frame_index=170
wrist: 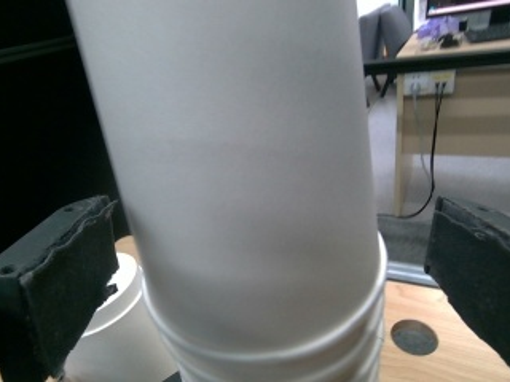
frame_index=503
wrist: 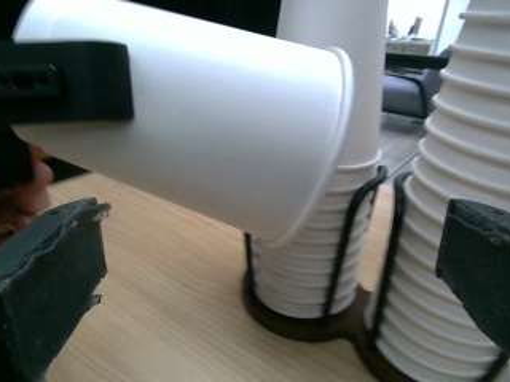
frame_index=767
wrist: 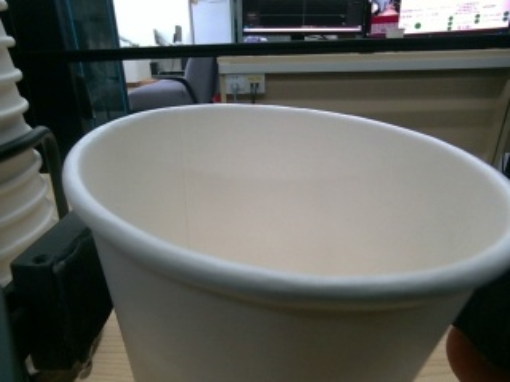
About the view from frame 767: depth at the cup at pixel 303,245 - 12 cm.
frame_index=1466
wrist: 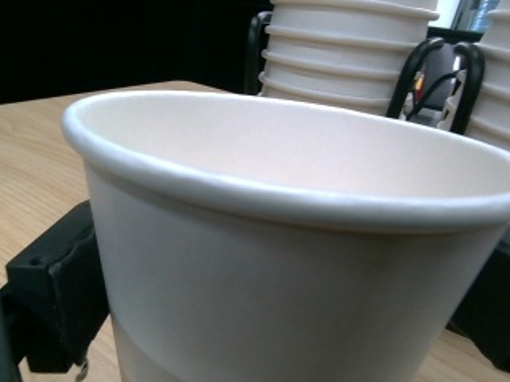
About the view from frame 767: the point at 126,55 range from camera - 110 cm.
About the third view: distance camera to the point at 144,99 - 331 cm.
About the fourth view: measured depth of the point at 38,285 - 6 cm.
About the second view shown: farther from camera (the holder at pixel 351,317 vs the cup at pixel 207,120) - The holder.
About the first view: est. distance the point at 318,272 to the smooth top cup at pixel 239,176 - 3 cm.
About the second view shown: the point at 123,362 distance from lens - 24 cm.
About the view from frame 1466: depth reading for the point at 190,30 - 126 cm.
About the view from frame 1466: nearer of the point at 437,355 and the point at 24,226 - The point at 437,355.
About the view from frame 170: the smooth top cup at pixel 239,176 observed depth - 8 cm.
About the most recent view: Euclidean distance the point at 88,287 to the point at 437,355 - 16 cm.
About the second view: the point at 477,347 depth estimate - 21 cm.
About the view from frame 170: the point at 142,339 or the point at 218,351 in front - The point at 218,351.
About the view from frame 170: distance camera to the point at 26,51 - 106 cm.
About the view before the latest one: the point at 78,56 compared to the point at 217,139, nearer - The point at 217,139.
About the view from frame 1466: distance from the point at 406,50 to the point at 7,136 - 35 cm.
